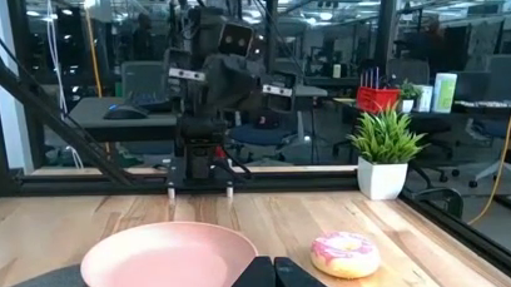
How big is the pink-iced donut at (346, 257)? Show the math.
Actual size ≈ 8.0 cm
Edges: (311, 255), (378, 255)
Size in the image = 378 - 311 = 67 px
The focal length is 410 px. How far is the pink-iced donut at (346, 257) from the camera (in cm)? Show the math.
Distance = focal length · actual size / size in the image = 410 · 8.0 / 67 = 49.0 cm
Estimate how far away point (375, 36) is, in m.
3.396
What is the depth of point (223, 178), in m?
0.771
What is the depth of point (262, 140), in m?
3.350
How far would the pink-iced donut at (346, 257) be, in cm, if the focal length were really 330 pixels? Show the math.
Distance = focal length · actual size / size in the image = 330 · 8.0 / 67 = 39.4 cm
